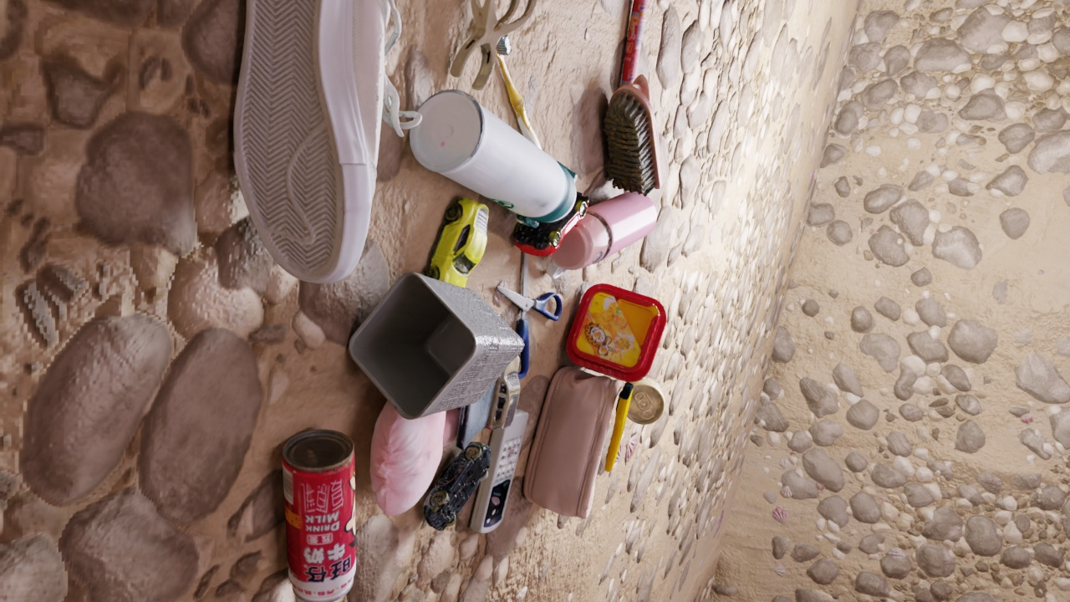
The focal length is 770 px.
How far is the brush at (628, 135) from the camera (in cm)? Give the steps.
Edge pixels: (635, 78), (646, 195)
Physical size across the line of sight ≈ 14.7 cm
Size in pixels = √((646 - 635)² + (195 - 78)²) = 118 px
Distance = focal length · physical size / size in pixels = 770 · 14.7 / 118 = 95.9 cm
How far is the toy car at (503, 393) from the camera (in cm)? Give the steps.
Edge pixels: (515, 357), (499, 428)
Physical size across the line of sight ≈ 8.0 cm
Size in pixels = √((515 - 499)² + (428 - 357)²) = 73 px
Distance = focal length · physical size / size in pixels = 770 · 8.0 / 73 = 84.4 cm
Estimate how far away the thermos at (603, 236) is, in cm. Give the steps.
Edge pixels: (549, 266), (658, 212)
Physical size across the line of sight ≈ 15.0 cm
Size in pixels = √((658 - 549)² + (266 - 212)²) = 122 px
Distance = focal length · physical size / size in pixels = 770 · 15.0 / 122 = 94.7 cm
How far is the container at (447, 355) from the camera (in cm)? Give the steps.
Edge pixels: (387, 292), (486, 391)
Physical size across the line of sight ≈ 11.8 cm
Size in pixels = √((486 - 387)² + (391 - 292)²) = 140 px
Distance = focal length · physical size / size in pixels = 770 · 11.8 / 140 = 64.9 cm
